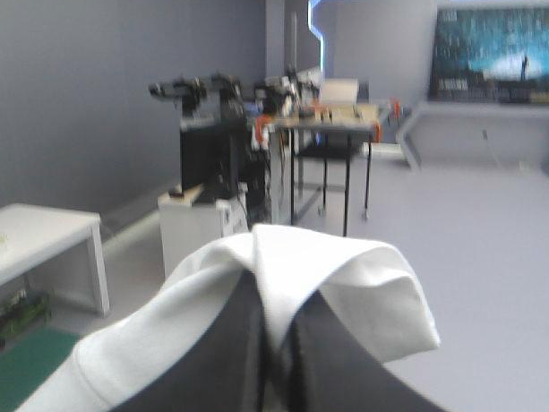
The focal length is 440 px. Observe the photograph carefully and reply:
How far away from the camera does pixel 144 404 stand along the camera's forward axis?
2.48 inches

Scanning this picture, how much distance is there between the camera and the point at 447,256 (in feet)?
8.544

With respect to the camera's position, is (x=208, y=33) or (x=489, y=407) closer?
(x=489, y=407)

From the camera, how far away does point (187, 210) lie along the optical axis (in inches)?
91.67

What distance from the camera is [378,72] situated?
4536mm

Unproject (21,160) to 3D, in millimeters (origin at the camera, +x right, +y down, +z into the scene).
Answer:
(-1354, -243, 2367)

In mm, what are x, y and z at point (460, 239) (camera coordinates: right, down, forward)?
(1166, 208, 2812)

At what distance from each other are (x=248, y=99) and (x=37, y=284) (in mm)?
1695

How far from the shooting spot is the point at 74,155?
2.697 metres

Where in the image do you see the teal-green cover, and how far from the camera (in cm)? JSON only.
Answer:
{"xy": [21, 365], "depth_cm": 94.7}

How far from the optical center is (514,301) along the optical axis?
2.165 meters

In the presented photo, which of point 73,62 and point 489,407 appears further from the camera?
point 73,62

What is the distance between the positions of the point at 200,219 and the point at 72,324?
81.7 centimetres

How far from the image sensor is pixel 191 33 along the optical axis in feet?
11.755

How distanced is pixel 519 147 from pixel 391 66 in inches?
56.15

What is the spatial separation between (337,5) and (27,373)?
444.4cm

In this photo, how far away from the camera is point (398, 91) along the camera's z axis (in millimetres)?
4529

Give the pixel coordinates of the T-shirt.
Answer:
[345,285]

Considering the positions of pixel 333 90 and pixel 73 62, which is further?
pixel 333 90
